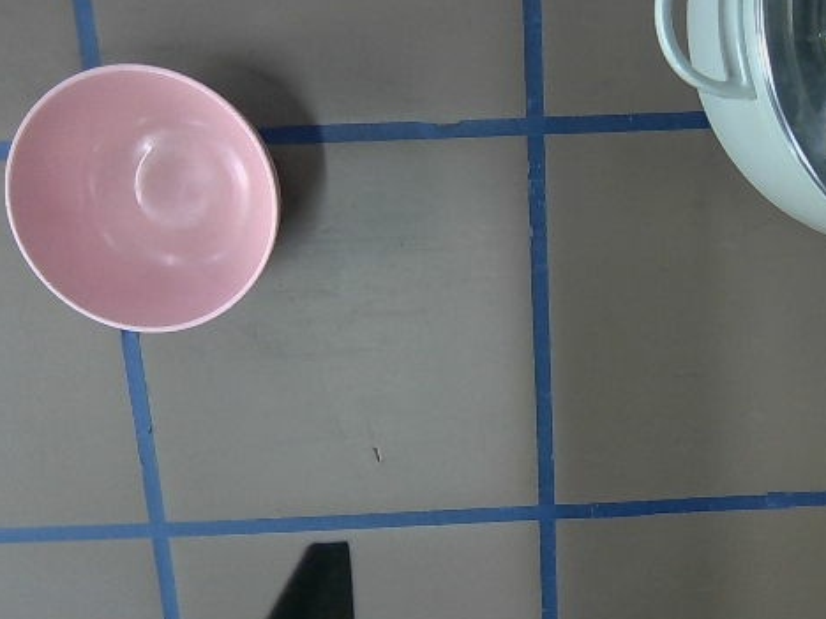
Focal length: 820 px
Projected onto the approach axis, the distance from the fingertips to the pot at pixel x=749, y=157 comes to 24 cm.
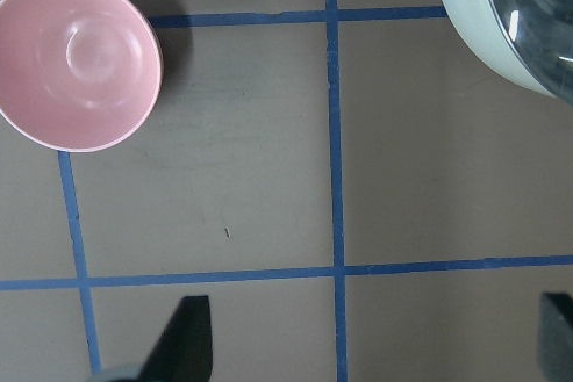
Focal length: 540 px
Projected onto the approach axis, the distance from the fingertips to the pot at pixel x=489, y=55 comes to 23 cm.
